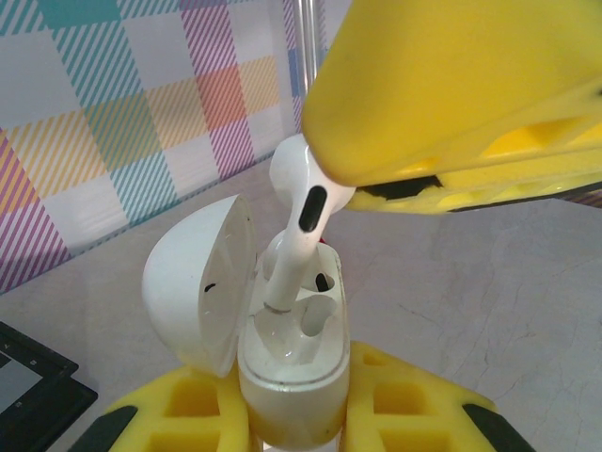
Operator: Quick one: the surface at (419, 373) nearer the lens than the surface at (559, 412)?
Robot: yep
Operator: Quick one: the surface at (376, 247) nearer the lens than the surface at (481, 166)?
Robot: nope
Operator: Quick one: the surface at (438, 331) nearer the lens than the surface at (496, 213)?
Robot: yep
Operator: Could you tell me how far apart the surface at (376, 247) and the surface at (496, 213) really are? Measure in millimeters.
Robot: 172
